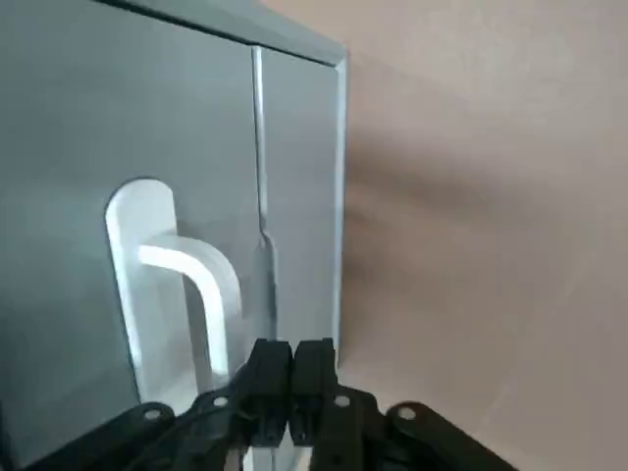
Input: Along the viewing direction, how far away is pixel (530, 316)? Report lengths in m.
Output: Around 0.351 m.
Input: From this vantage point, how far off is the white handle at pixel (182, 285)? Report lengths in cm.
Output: About 15.3 cm from the camera.
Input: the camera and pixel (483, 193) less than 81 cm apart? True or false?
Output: true
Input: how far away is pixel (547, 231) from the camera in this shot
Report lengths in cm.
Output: Depth: 32.4 cm.
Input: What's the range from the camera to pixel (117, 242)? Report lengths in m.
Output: 0.122 m.
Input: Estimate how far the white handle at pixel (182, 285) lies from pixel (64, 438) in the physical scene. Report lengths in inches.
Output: About 2.4 in, straight-line.
